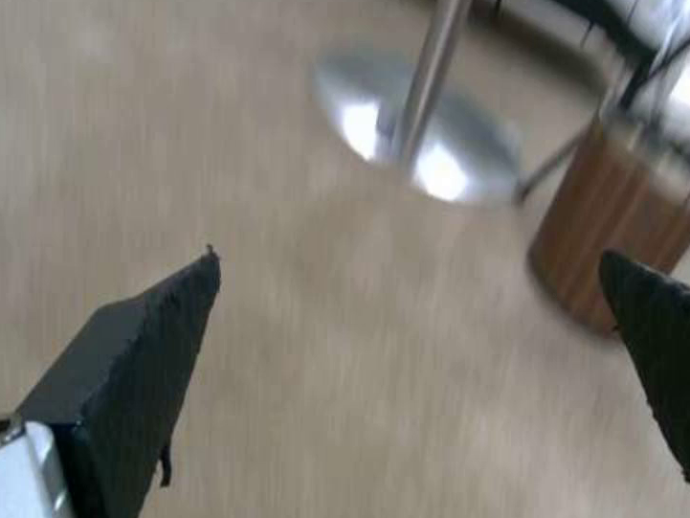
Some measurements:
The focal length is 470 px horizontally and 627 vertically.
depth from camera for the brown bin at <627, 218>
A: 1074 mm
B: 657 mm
B
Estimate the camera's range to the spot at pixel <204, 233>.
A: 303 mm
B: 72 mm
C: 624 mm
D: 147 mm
C
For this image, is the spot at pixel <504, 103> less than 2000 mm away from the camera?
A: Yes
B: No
A
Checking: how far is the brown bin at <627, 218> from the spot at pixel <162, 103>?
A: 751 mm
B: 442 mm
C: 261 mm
A
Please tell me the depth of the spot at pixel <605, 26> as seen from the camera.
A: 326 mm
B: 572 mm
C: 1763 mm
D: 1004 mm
C
